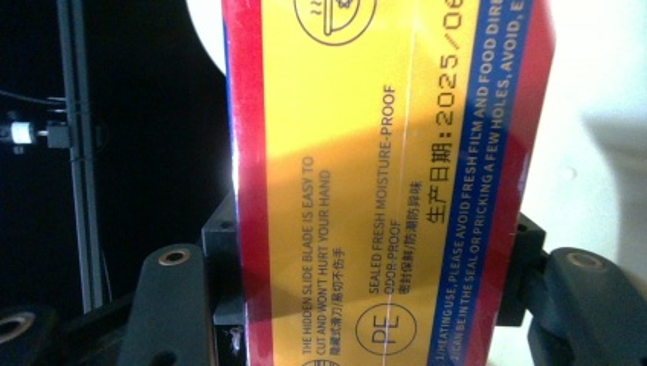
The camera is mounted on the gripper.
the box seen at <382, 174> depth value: 64 mm
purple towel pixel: Not in the image
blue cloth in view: False
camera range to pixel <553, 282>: 66 mm
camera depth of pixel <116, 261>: 787 mm
